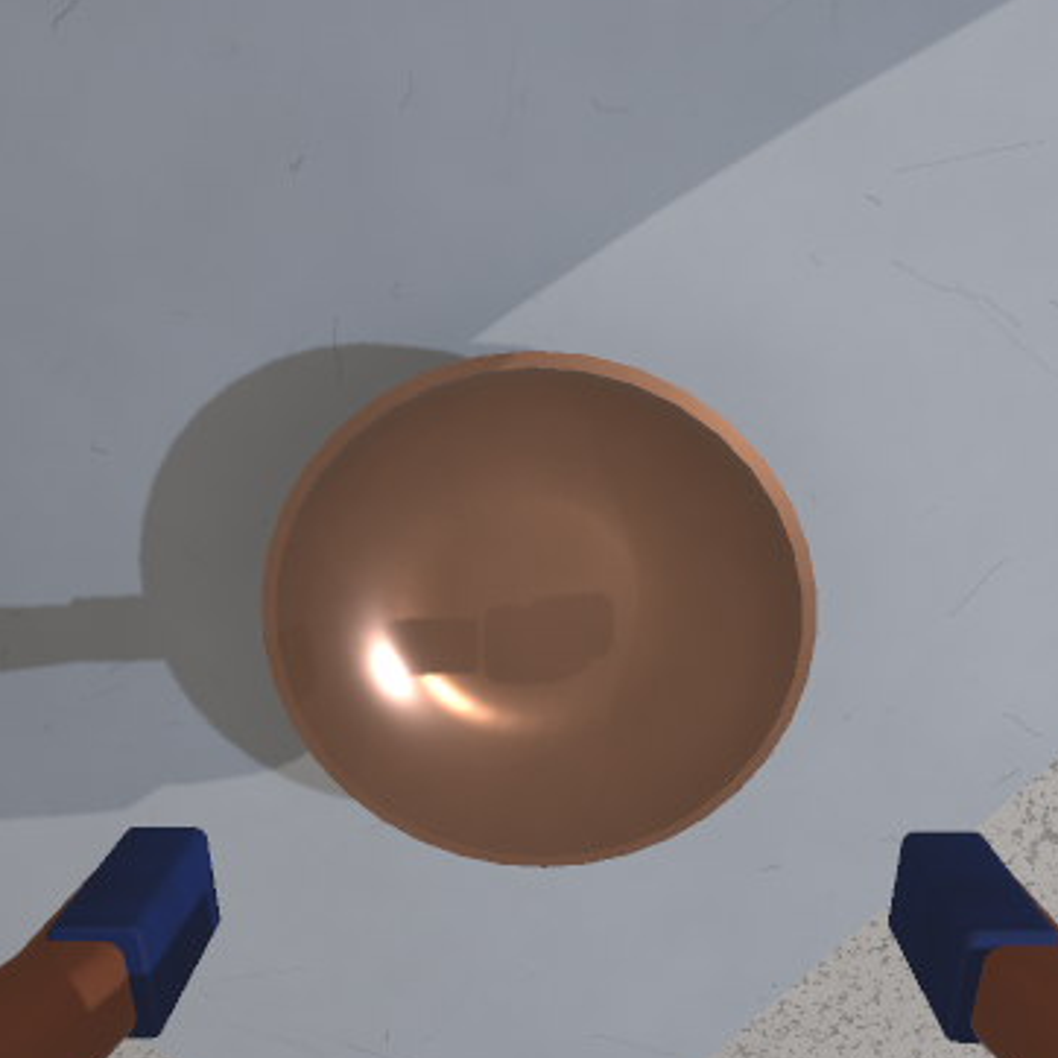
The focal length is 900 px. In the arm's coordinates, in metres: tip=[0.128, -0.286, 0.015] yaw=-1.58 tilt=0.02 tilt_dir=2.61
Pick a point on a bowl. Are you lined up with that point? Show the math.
Bowl: pixel (539, 609)
Going straight down, the gripper lands at: (560, 593)
Offset right in the image ≈ -0.005 m
Offset up in the image ≈ -0.004 m
Image right, in the arm's axes = (cos(yaw), sin(yaw)) = (cos(-1.58), sin(-1.58)) = (-0.009, -1.000)
Image up, in the arm's axes = (-sin(yaw), cos(yaw)) = (1.000, -0.009)
Move = offset right × image right + offset up × image up = -0.005 × (-0.009, -1.000) + (-0.004) × (1.000, -0.009) = (-0.004, 0.005) m
Target = tip + move = (0.128, -0.286) + (-0.004, 0.005) = (0.124, -0.281) m
Distance to move = √((-0.004)² + 0.005²) = 0.006 m
Lined up (within 0.02 m)? 0.006 < 0.02, so yes
